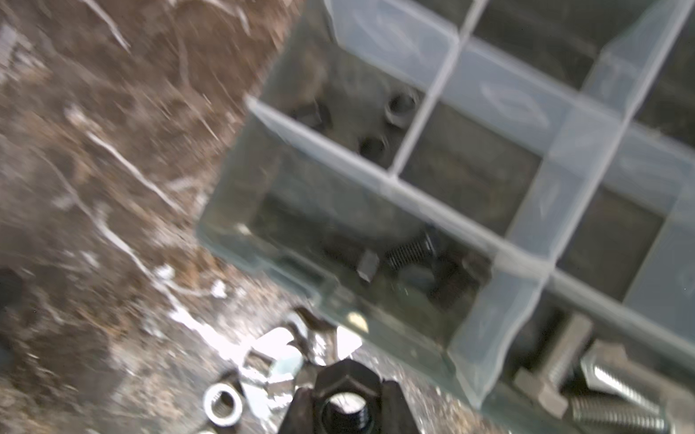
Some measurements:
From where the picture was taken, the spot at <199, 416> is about 19.1 centimeters away.
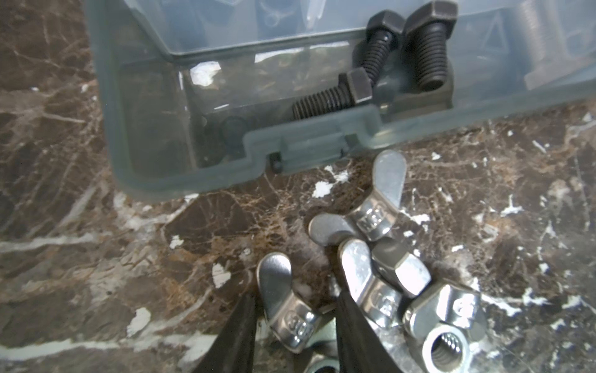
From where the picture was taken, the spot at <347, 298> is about 8.8 centimeters away.
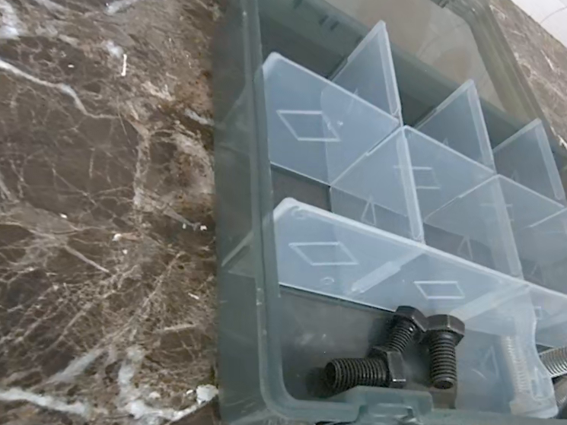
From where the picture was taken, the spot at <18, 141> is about 20.2 centimeters away.
